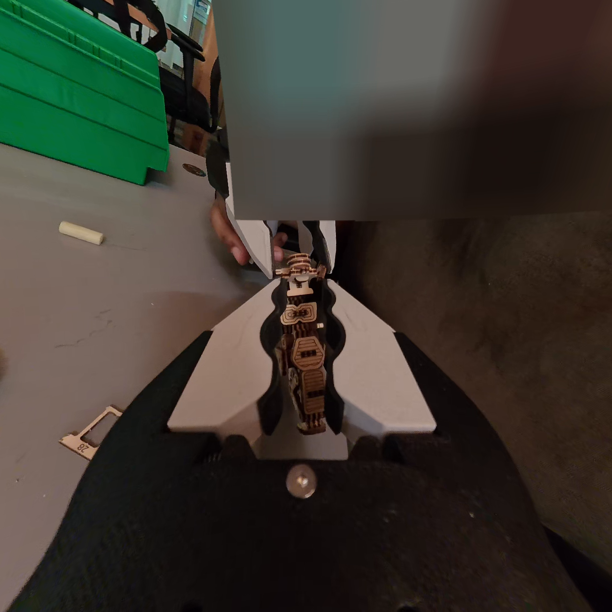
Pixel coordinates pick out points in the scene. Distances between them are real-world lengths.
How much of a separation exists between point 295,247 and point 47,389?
0.249 m

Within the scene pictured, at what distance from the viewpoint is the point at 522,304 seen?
16.7cm

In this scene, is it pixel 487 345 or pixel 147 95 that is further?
pixel 147 95

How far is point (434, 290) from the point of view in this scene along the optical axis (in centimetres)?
21.2

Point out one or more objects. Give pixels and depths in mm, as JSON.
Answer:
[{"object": "wooden model", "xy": [303, 360], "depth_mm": 137}, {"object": "pale dowel", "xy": [81, 233], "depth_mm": 198}, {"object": "green bin", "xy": [76, 89], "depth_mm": 219}, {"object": "flat cut-out scrap", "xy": [91, 433], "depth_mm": 125}]

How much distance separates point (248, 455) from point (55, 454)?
0.389ft

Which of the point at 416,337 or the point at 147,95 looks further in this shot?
the point at 147,95

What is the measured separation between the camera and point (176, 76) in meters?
1.602

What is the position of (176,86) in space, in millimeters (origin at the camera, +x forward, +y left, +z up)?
(1541, 778, 1315)

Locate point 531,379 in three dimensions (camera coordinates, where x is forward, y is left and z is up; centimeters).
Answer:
(15.3, -13.4, -4.4)

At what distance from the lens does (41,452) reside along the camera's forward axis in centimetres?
11.3

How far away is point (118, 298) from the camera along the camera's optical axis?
18.3 centimetres

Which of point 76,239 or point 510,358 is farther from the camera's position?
point 76,239

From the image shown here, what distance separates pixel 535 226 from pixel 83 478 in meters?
0.232

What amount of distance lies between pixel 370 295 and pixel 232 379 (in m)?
0.201

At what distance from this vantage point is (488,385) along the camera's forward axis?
6.65 inches

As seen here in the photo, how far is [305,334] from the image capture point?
147 mm

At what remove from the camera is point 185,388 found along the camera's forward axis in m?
0.073
